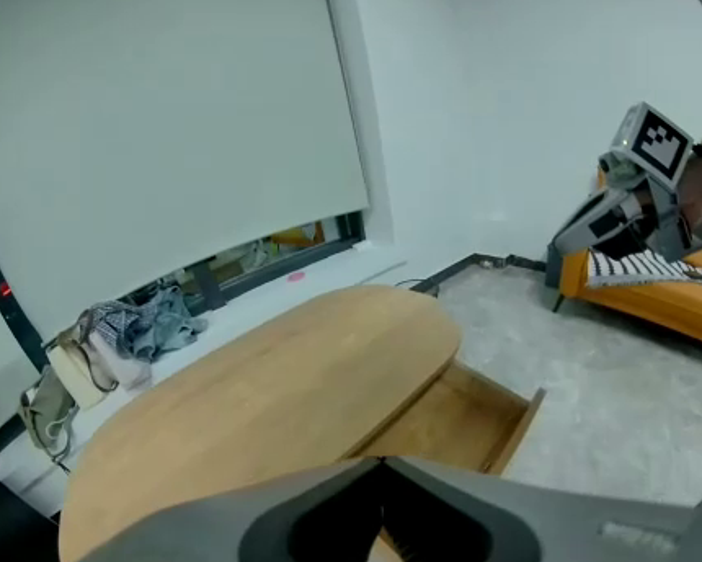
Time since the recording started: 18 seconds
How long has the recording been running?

18 seconds

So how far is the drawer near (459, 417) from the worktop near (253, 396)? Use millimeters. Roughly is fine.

It's about 394 mm.

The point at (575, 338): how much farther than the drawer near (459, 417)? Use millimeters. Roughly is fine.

The gap is 499 mm.

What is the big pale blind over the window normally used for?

It is used to block light and give privacy.

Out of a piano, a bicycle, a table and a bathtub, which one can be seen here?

Table

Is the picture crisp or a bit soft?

A bit soft

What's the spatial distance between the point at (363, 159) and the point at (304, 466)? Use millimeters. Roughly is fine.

1366 mm

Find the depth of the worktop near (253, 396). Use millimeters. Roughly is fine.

It's about 412 mm away.

